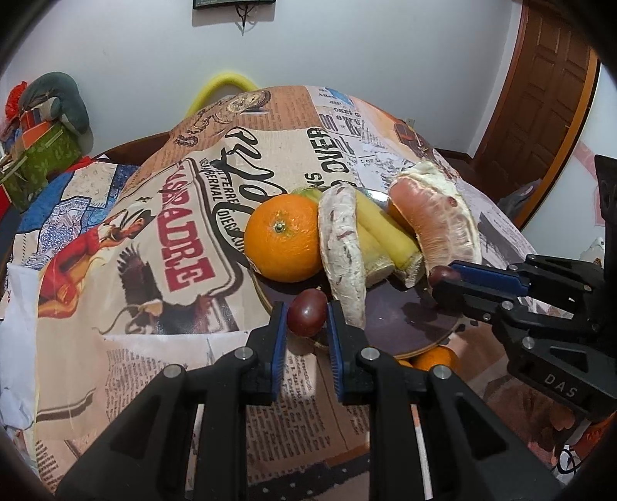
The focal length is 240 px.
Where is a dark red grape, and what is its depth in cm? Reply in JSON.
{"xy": [307, 310], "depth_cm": 11.6}
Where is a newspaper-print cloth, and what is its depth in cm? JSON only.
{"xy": [164, 266], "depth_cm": 16.5}
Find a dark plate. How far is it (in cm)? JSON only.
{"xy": [405, 322], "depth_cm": 16.2}
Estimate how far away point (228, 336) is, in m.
0.142
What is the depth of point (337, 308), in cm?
11.1
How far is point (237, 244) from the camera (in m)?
0.201
